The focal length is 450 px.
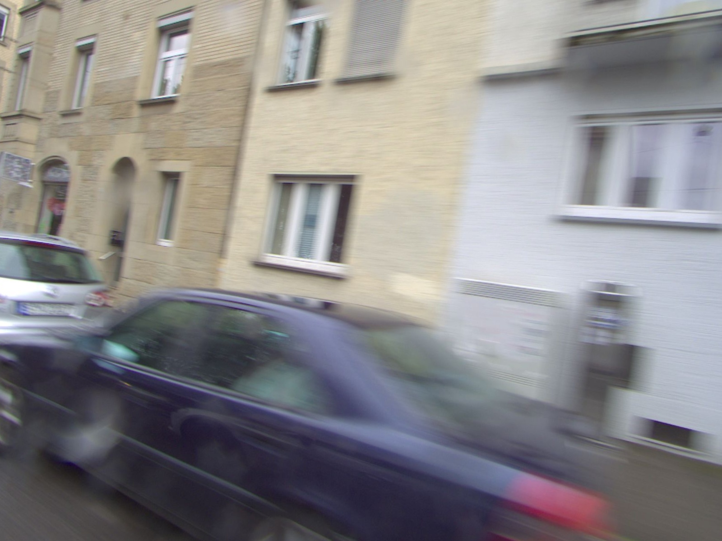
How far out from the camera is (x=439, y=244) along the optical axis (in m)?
6.49

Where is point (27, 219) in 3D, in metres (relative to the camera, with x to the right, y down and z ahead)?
(-9.82, -1.45, 12.95)

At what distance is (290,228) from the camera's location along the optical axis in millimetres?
8123

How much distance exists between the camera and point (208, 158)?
920 cm

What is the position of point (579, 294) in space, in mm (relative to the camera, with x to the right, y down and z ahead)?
(2703, 291, 5572)

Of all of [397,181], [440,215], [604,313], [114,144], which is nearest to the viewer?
[604,313]

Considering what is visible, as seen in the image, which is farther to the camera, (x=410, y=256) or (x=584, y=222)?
(x=410, y=256)

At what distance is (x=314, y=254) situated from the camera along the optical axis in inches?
310

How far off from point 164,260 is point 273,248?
112 inches

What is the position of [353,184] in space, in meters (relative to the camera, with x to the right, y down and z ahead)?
(-0.13, -1.40, 7.55)

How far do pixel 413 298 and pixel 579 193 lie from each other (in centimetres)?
265

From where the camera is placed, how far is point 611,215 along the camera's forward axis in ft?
18.3

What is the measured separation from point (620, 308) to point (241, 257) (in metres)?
6.25

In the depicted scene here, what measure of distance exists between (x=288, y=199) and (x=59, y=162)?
8662mm

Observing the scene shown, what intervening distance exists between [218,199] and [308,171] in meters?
2.20

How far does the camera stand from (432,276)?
651 cm

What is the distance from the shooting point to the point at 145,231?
10.0m

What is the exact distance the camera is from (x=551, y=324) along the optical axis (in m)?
5.16

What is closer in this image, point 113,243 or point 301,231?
point 301,231

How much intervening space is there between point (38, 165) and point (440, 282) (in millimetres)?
12782

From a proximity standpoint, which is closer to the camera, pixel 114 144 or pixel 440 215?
pixel 440 215

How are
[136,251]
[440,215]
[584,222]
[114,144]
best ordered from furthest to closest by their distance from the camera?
1. [114,144]
2. [136,251]
3. [440,215]
4. [584,222]

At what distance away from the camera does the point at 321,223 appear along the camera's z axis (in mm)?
7806
